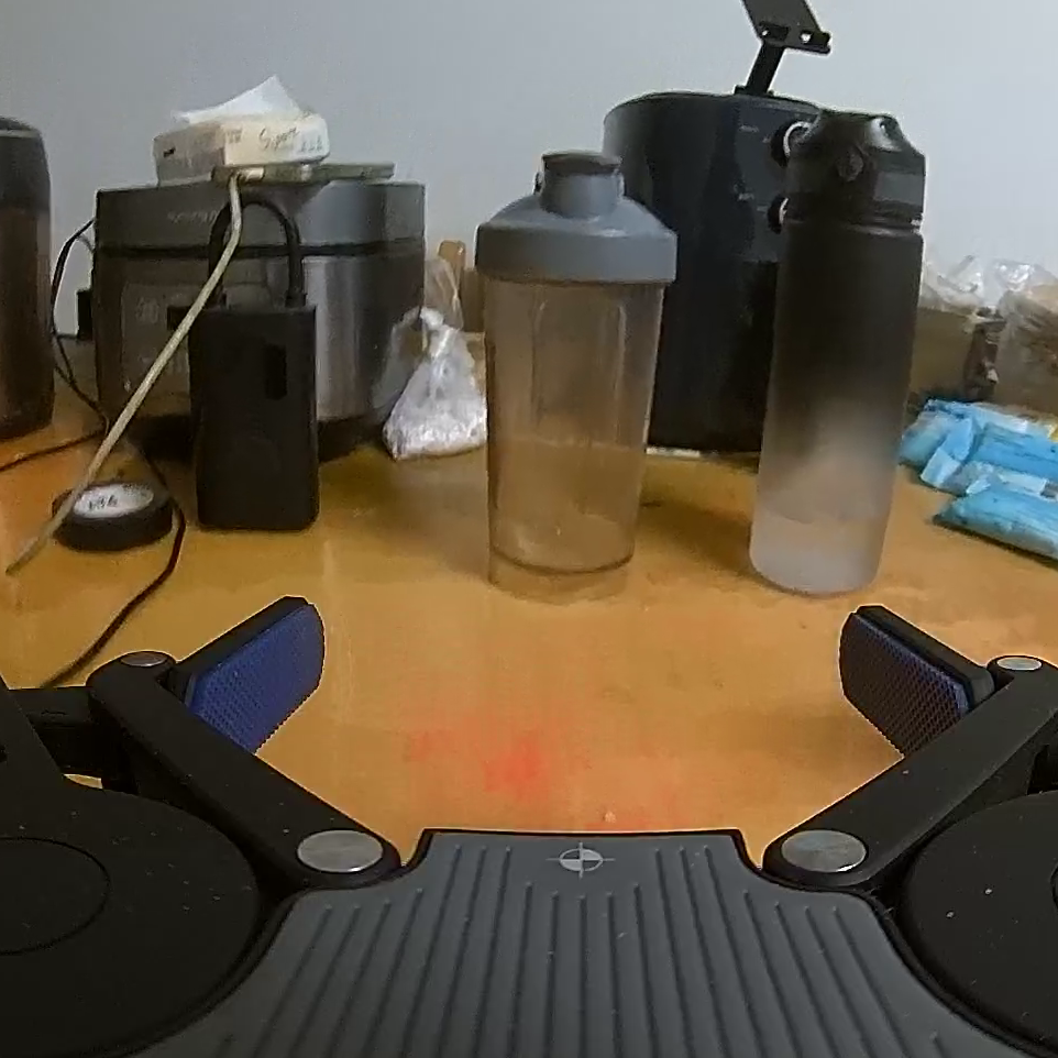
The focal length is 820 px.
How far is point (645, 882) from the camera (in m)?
0.058
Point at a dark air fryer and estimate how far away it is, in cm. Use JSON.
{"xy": [697, 157], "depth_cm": 61.6}
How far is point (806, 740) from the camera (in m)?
0.284
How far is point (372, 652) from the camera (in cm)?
33.1
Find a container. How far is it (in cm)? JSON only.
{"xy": [575, 266], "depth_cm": 34.7}
